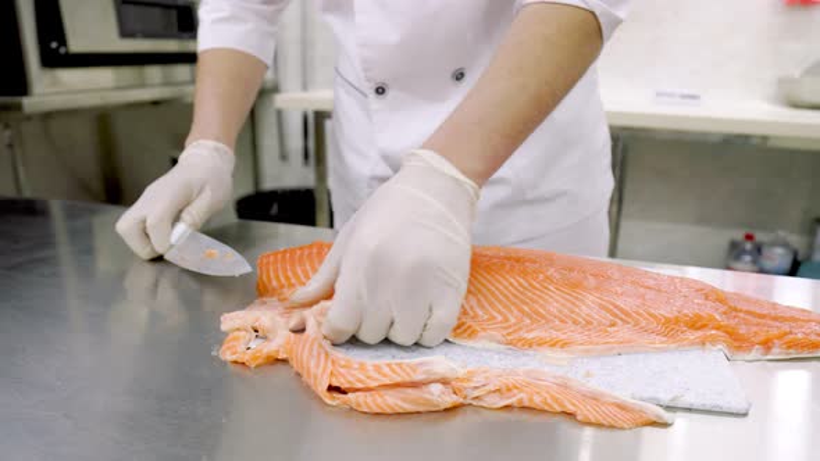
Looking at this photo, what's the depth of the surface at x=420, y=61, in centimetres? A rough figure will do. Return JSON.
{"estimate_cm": 96}
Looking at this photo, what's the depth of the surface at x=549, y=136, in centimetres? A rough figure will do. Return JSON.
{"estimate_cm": 100}
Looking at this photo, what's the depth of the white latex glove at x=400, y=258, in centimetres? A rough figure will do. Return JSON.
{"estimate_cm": 73}
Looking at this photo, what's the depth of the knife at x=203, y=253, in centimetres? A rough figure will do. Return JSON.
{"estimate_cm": 95}
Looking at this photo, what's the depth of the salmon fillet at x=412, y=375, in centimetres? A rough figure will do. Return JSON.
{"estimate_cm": 70}
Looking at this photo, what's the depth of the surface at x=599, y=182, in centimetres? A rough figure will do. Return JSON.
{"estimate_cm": 106}
